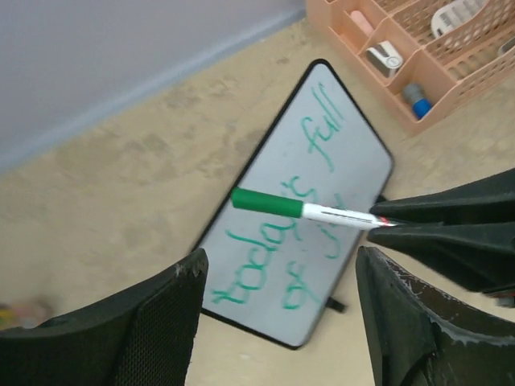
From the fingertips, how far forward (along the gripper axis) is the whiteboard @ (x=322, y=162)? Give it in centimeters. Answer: Still 22.4 cm.
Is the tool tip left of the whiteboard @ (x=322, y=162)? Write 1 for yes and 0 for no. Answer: 1
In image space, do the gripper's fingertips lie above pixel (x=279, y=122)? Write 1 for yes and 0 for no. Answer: 0.
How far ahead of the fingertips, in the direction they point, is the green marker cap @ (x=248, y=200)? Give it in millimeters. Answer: About 51 mm along the axis.
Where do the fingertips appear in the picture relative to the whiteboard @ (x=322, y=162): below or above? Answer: In the picture, the fingertips are below the whiteboard @ (x=322, y=162).
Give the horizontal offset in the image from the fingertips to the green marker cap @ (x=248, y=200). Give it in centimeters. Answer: Maybe 2.6 cm left.
